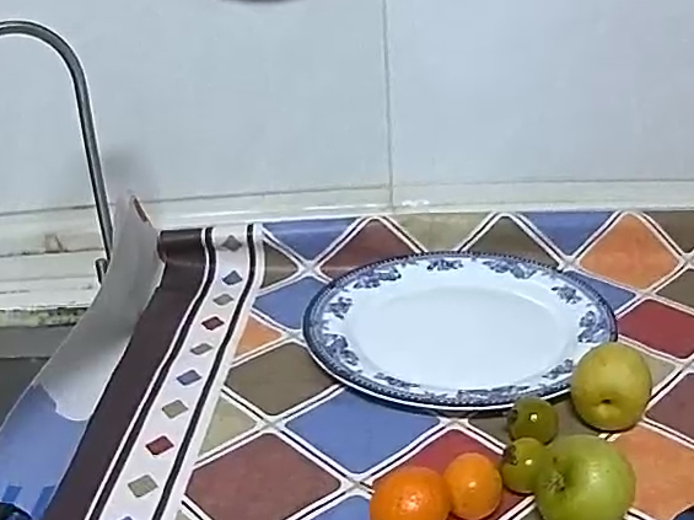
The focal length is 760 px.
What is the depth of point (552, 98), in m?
0.603
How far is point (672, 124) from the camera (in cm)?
60.9
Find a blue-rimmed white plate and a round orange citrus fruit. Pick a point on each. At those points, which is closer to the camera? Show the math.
Blue-rimmed white plate: pixel (445, 332), depth ~ 53.2 cm
Round orange citrus fruit: pixel (410, 499), depth ~ 34.0 cm
Compare the depths: 34.0 < 53.2
Closer: round orange citrus fruit
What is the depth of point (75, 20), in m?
0.570
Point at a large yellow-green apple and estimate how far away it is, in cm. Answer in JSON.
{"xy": [588, 477], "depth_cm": 33.2}
